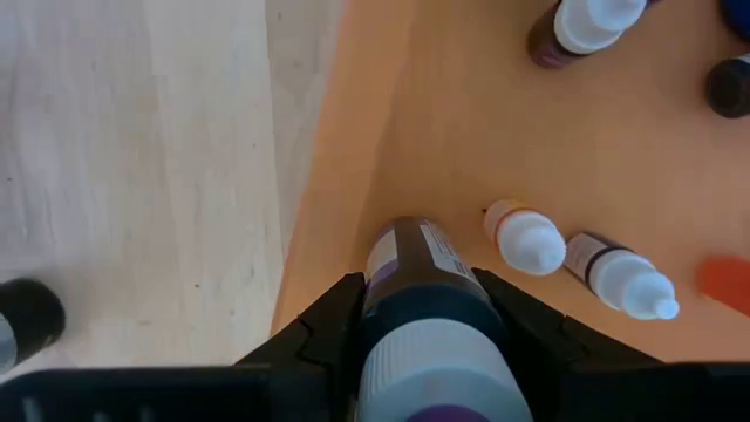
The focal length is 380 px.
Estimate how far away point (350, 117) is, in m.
0.144
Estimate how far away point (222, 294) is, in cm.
16.5
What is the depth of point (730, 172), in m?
0.137
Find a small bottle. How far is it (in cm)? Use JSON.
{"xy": [728, 82], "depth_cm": 12.3}
